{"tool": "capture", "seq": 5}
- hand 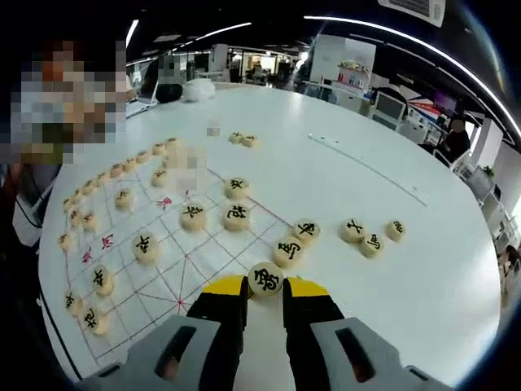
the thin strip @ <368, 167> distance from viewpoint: 28 centimeters
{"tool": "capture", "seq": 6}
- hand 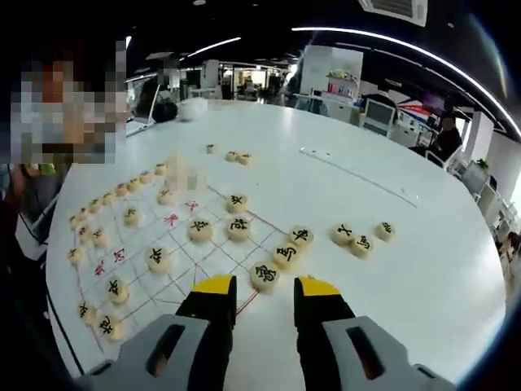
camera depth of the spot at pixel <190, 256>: 15 centimeters
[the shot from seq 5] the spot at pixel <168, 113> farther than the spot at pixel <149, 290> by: 35 centimeters
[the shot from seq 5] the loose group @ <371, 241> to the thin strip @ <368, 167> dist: 19 centimeters
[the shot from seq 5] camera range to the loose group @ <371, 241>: 15 centimeters
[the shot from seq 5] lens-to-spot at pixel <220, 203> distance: 18 centimeters
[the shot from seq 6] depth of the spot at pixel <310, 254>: 17 centimeters
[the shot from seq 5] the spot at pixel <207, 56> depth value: 383 centimeters
